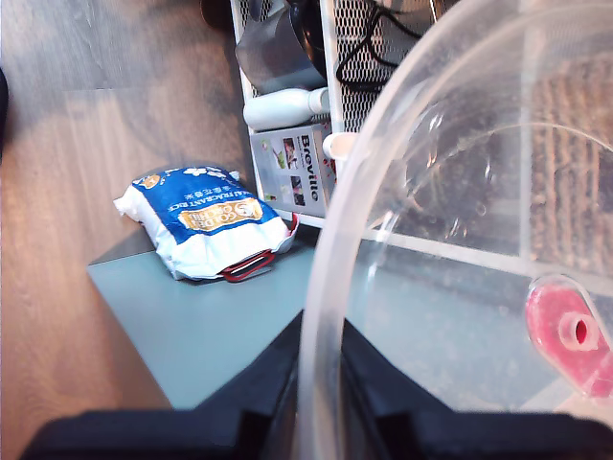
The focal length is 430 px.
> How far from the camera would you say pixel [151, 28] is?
Around 989 mm
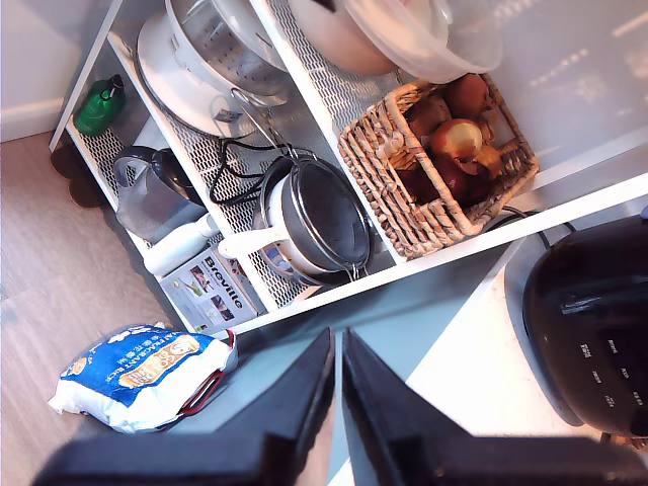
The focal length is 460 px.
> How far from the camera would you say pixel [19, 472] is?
Around 929 mm
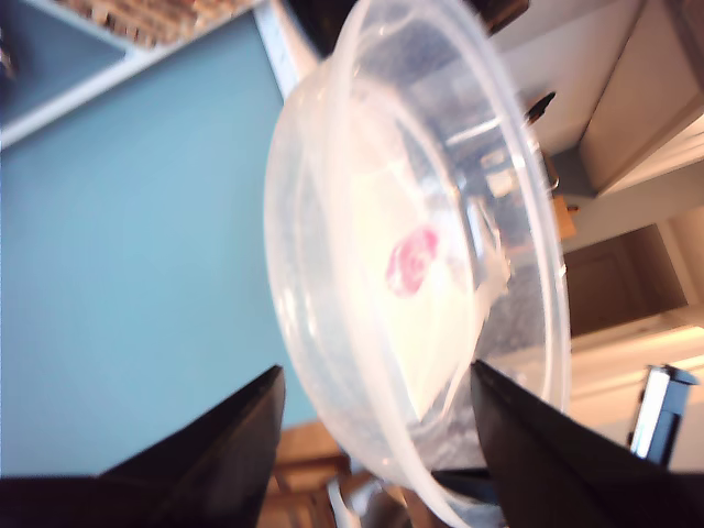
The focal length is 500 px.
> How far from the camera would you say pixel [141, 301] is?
Around 516 mm
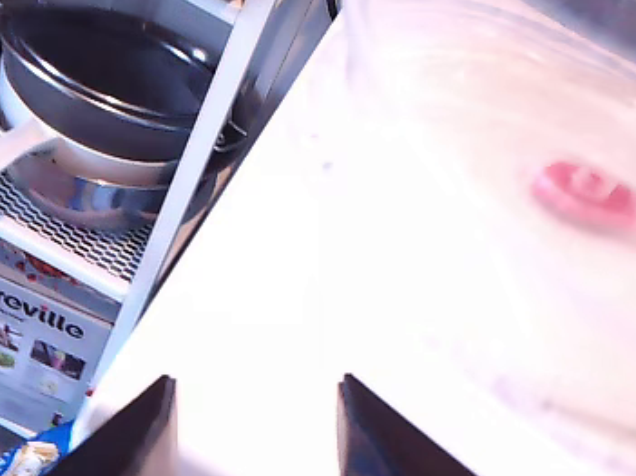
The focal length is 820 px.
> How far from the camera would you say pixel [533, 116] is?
Around 393 mm
